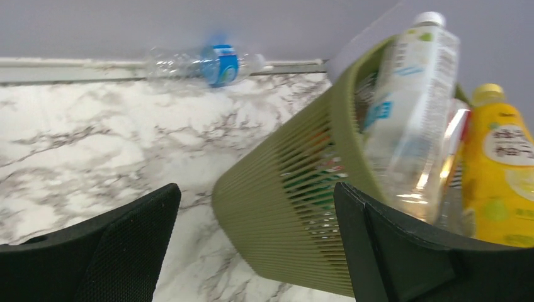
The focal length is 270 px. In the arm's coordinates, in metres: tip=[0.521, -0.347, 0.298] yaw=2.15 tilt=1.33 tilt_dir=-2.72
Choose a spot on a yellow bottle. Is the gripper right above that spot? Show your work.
Yellow bottle: pixel (497, 178)
Going straight down, the gripper lands at: (150, 239)
Error right in the picture ~ 0.218 m
Error up in the picture ~ 0.030 m
Picture right, in the arm's axes = (cos(yaw), sin(yaw)) = (cos(2.15), sin(2.15)) = (-0.547, 0.837)
Picture up, in the arm's axes = (-sin(yaw), cos(yaw)) = (-0.837, -0.547)
Move = error right * picture right + error up * picture up = 0.218 * (-0.547, 0.837) + 0.030 * (-0.837, -0.547) = (-0.144, 0.166) m
Goal = tip + move = (0.521, -0.347) + (-0.144, 0.166) = (0.377, -0.181) m
Distance to move = sqrt((-0.144)**2 + 0.166**2) = 0.220 m
Lined up (within 0.02 m)? 0.220 >= 0.02, so no
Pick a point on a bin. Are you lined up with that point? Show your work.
Bin: pixel (273, 201)
Going straight down, the gripper lands at: (150, 239)
Error right in the picture ~ 0.080 m
Error up in the picture ~ 0.024 m
Picture right, in the arm's axes = (cos(yaw), sin(yaw)) = (cos(2.15), sin(2.15)) = (-0.547, 0.837)
Picture up, in the arm's axes = (-sin(yaw), cos(yaw)) = (-0.837, -0.547)
Move = error right * picture right + error up * picture up = 0.080 * (-0.547, 0.837) + 0.024 * (-0.837, -0.547) = (-0.064, 0.054) m
Goal = tip + move = (0.521, -0.347) + (-0.064, 0.054) = (0.457, -0.293) m
Distance to move = sqrt((-0.064)**2 + 0.054**2) = 0.084 m
Lined up (within 0.02 m)? 0.084 >= 0.02, so no
